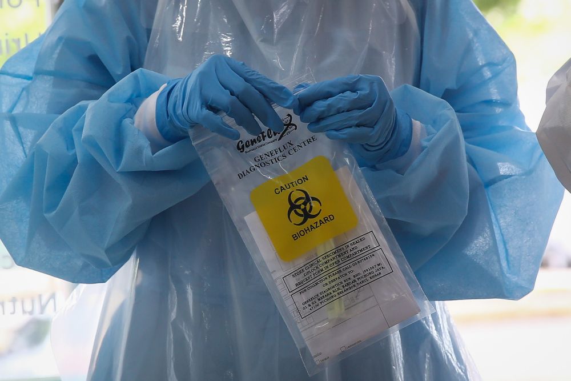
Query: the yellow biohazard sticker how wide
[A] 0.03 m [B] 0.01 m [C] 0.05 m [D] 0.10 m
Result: D
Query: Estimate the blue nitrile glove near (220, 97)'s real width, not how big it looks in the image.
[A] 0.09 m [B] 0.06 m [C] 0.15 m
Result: A
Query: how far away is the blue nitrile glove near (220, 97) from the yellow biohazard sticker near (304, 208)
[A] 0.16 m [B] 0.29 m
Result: A
